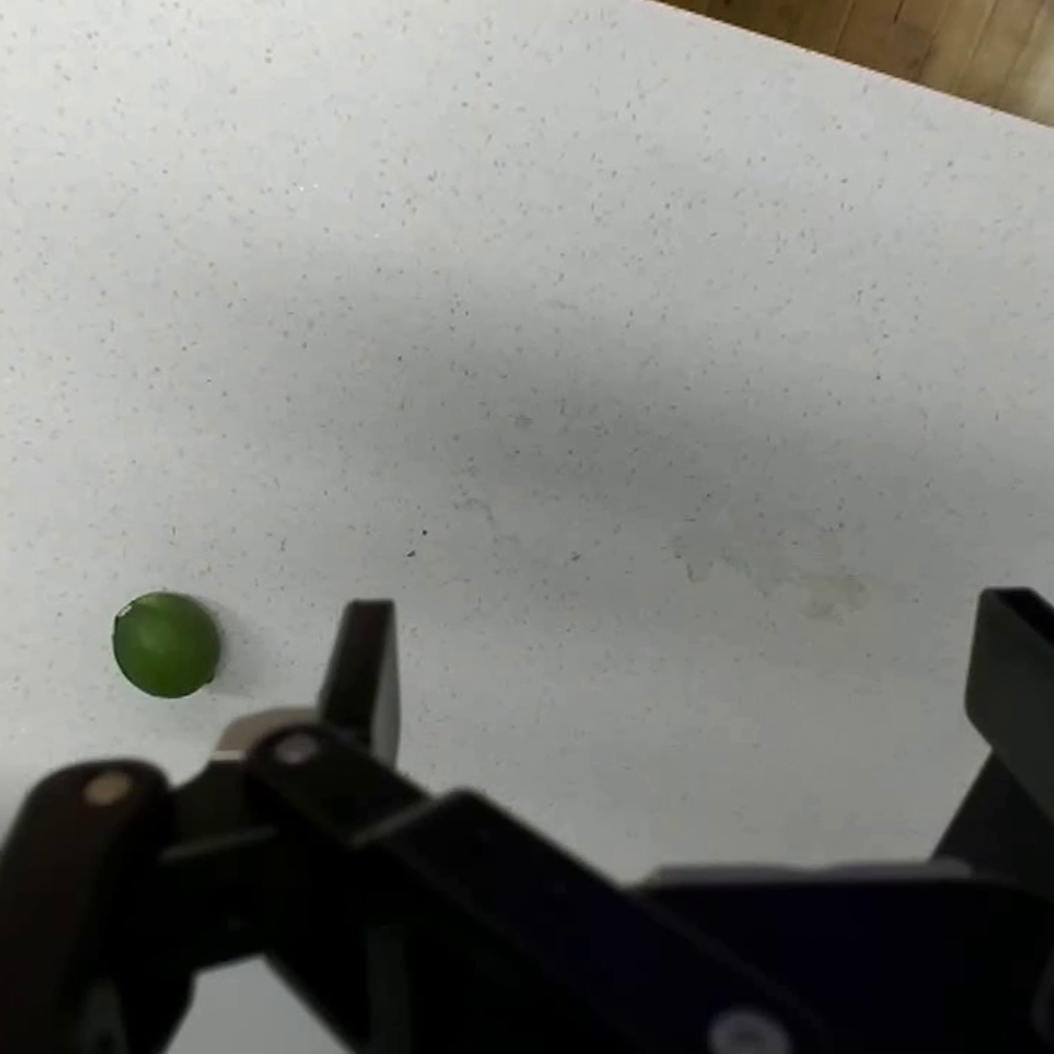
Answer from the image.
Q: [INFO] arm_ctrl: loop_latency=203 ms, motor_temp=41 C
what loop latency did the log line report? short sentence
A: The loop latency was 203 ms.
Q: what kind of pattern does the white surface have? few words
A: Small dark and tan speckles
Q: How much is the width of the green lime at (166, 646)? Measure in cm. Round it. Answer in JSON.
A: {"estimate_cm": 6}
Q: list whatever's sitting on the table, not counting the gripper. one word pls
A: Lime
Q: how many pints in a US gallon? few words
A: 8 pints
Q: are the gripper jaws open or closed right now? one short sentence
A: The gripper jaws are open.
